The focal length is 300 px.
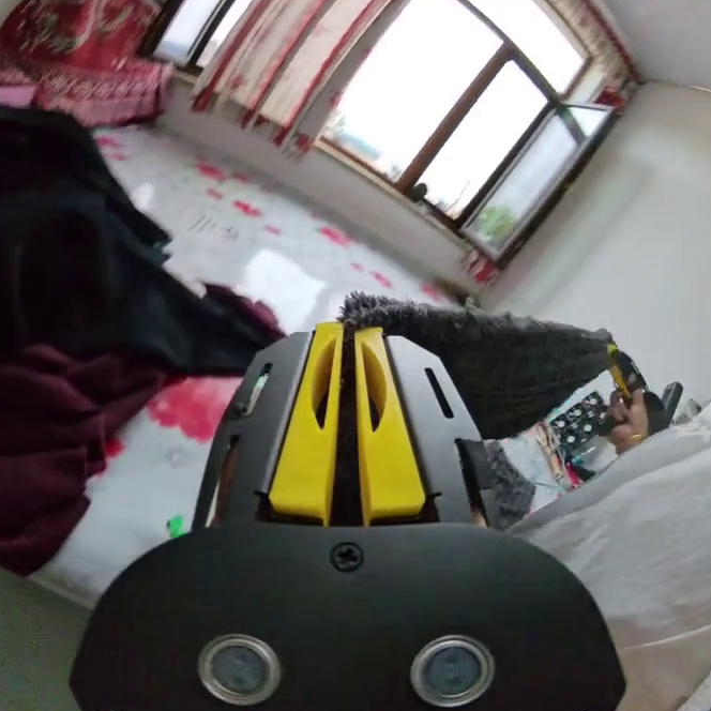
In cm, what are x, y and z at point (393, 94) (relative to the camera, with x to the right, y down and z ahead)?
(31.7, -210.5, 186.6)

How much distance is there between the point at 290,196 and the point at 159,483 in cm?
207.2

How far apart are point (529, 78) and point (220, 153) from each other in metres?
2.806

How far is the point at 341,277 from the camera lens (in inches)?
58.44

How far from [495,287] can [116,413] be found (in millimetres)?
2859

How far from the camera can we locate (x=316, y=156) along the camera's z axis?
6.315ft

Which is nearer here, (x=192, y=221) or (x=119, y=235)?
(x=119, y=235)

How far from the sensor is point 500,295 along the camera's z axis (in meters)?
2.527

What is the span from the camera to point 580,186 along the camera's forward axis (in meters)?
1.857

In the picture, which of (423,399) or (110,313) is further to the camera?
(110,313)

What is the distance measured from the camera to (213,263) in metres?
0.969

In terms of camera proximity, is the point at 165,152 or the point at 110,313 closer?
the point at 110,313

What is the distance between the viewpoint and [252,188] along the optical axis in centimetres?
170.3

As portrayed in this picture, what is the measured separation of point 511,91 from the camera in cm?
181.0

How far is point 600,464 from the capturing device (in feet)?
4.664

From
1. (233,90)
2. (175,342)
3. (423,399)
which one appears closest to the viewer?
(423,399)

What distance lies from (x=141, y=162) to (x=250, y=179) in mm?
776

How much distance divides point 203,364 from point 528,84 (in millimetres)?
3303

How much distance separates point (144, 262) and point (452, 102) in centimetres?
272.9

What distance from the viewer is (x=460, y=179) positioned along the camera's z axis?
7.753 feet

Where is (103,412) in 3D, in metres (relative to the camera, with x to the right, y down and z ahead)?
(-0.395, 0.101, 0.375)

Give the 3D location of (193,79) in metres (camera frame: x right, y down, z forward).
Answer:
(-1.228, -2.009, 1.438)

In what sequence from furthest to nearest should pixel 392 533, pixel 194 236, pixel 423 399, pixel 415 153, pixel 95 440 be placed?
pixel 415 153 → pixel 194 236 → pixel 95 440 → pixel 423 399 → pixel 392 533
